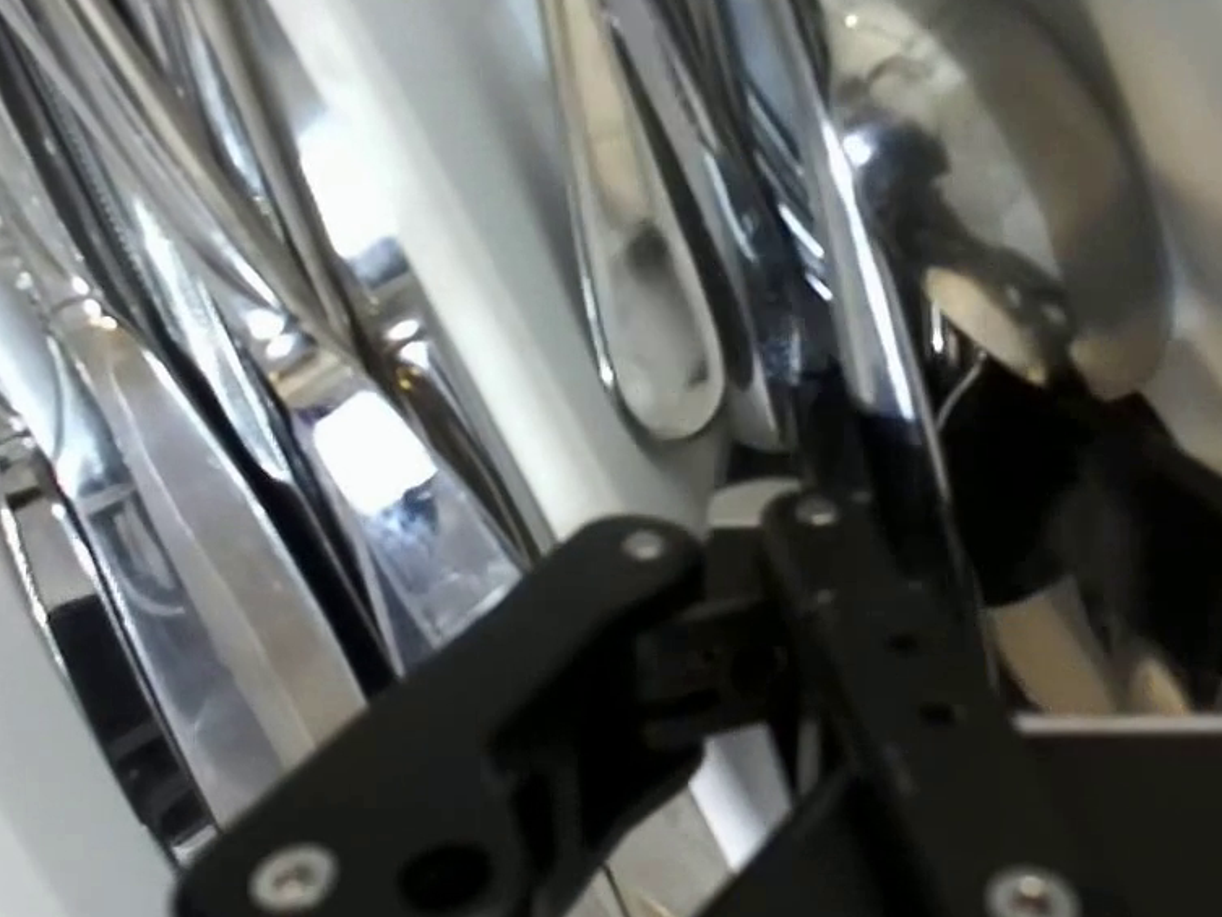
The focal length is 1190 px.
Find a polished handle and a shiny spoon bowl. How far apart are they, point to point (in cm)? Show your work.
Polished handle: pixel (862, 289), depth ~ 14.5 cm
Shiny spoon bowl: pixel (998, 158), depth ~ 14.3 cm
Difference in the image plane ~ 2.3 cm
Depth difference = 14.5 - 14.3 = 0.2 cm
Total distance = sqrt(difference in the image plane**2 + depth difference**2) = sqrt(2.3**2 + 0.2**2) = 2.3 cm
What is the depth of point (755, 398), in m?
0.162
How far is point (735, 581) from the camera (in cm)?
12.3
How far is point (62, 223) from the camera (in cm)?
16.7
